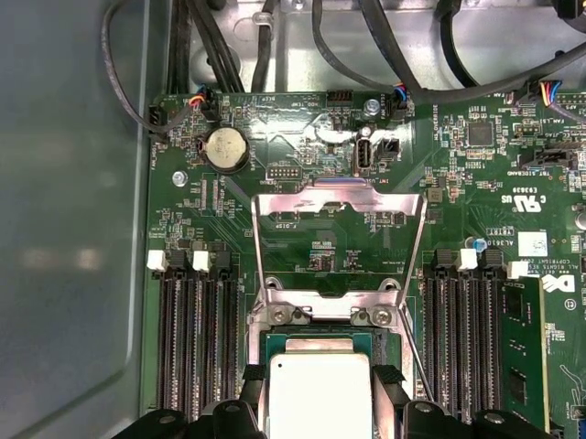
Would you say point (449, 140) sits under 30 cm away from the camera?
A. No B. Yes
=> B.
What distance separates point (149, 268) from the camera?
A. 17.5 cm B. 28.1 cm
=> A.
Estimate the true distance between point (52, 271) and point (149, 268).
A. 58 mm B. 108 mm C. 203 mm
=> A.
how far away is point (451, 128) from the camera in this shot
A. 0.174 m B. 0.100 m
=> A.
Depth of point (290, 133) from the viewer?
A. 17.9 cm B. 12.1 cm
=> A.
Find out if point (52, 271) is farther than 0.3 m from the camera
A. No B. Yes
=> A.
